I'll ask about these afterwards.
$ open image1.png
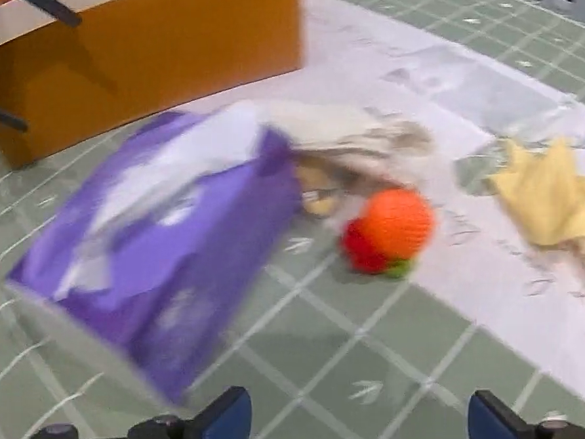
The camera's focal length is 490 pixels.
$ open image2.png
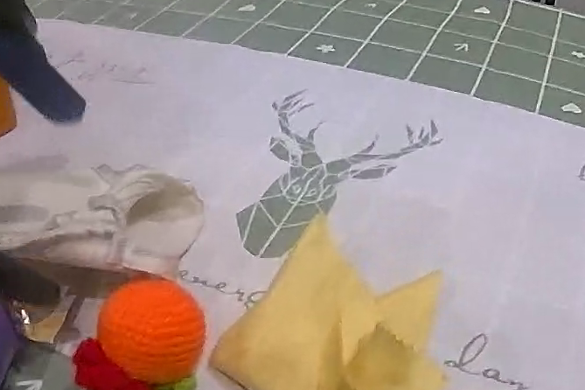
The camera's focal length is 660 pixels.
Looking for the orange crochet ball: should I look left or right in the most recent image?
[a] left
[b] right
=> a
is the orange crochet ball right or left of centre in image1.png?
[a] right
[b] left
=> a
